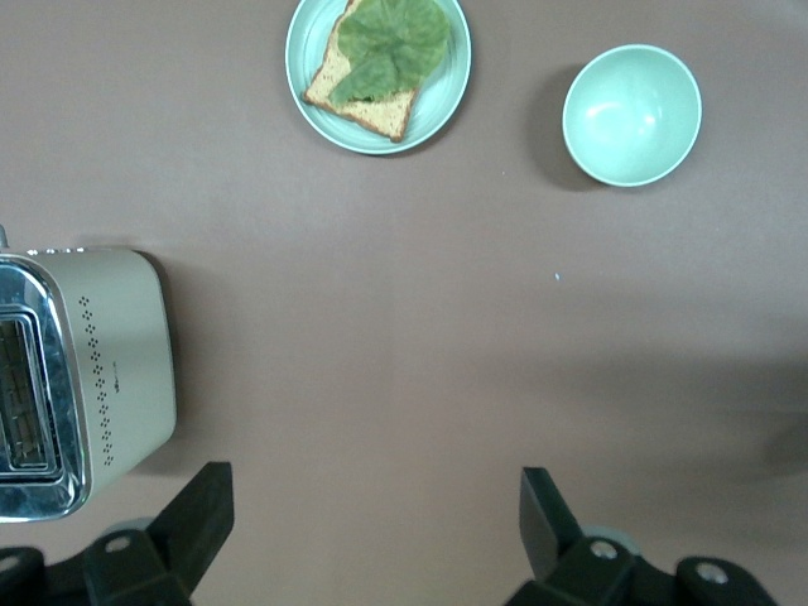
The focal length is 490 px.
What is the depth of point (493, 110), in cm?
53.9
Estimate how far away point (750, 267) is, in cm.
54.8
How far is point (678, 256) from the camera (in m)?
0.551
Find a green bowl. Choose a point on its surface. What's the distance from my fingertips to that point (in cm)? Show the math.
Where the fingertips would meet: at (377, 493), depth ~ 16.4 cm
Green bowl: at (630, 114), depth ~ 51.9 cm
Ahead = object depth - fingertip depth = 51.9 - 16.4 = 35.5 cm
Right of the fingertips ~ 24.8 cm
Down from the fingertips ~ -27.0 cm
Total distance = sqrt(ahead**2 + right**2 + down**2) = sqrt(35.5**2 + 24.8**2 + (-27.0)**2) = 51.0 cm
